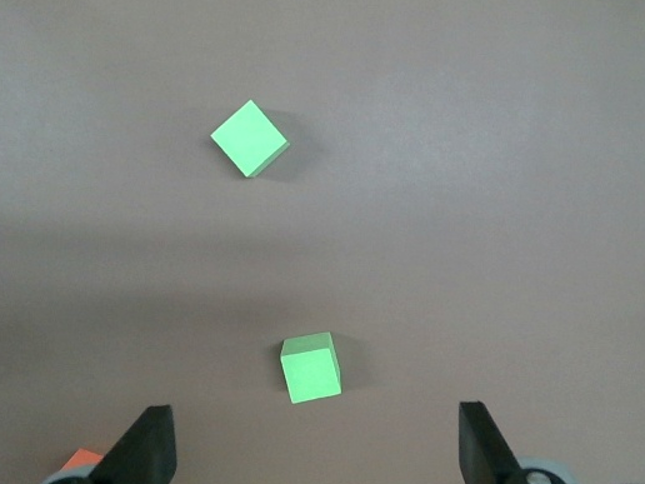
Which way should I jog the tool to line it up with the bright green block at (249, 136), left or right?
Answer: Left
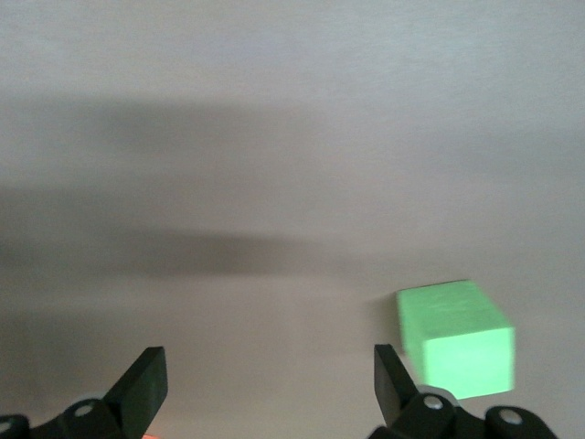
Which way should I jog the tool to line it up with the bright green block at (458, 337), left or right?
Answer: Right
